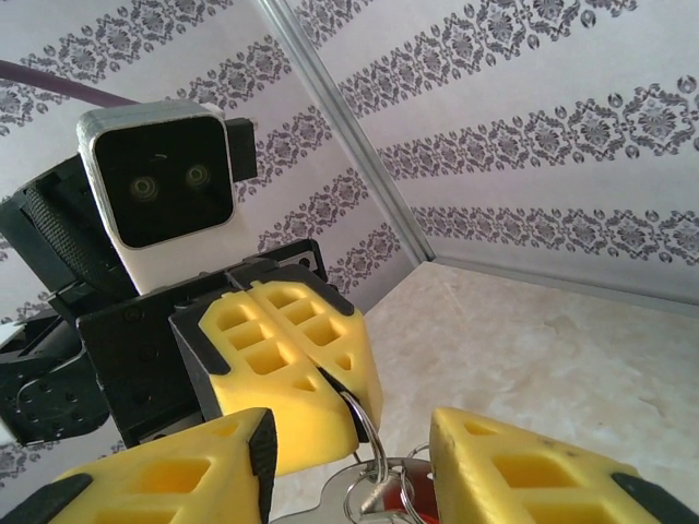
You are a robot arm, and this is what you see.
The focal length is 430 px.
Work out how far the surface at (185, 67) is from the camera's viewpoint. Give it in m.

0.690 meters, roughly.

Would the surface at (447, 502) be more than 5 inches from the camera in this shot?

No.

